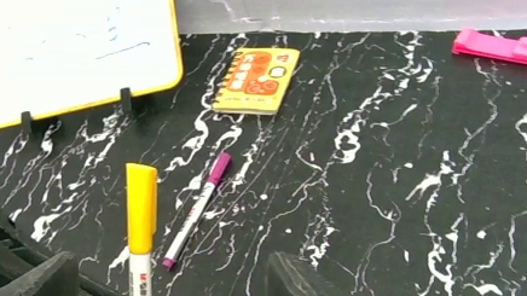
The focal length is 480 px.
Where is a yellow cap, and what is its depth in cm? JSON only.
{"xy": [142, 178], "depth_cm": 20.3}
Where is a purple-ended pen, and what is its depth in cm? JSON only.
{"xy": [219, 167], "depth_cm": 49.6}
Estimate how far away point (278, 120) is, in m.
0.52
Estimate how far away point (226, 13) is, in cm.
65.6
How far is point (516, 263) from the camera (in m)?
0.35
